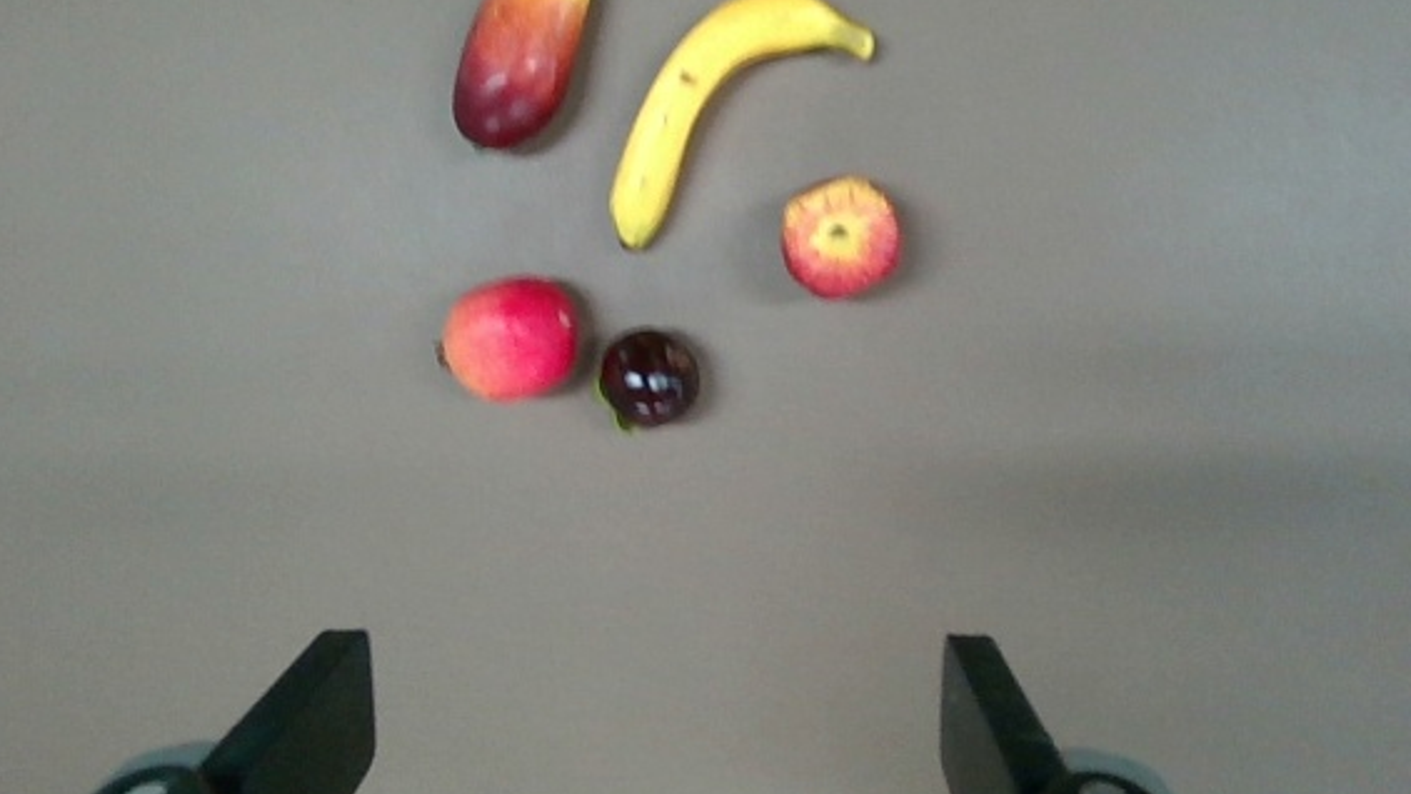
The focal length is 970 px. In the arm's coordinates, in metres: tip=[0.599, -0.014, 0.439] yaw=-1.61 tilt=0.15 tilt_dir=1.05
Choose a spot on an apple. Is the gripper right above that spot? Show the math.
Apple: pixel (505, 345)
Going straight down, the gripper lands at: (799, 405)
Offset right in the image ≈ -0.166 m
Offset up in the image ≈ 0.042 m
Image right, in the arm's axes = (cos(yaw), sin(yaw)) = (cos(-1.61), sin(-1.61)) = (-0.039, -0.999)
Image up, in the arm's axes = (-sin(yaw), cos(yaw)) = (0.999, -0.039)
Move = offset right × image right + offset up × image up = -0.166 × (-0.039, -0.999) + 0.042 × (0.999, -0.039) = (0.048, 0.164) m
New position = tip + move = (0.599, -0.014) + (0.048, 0.164) = (0.647, 0.150) m
Distance to move = √(0.048² + 0.164²) = 0.171 m
Lined up (within 0.02 m)? 0.171 ≥ 0.02, so no
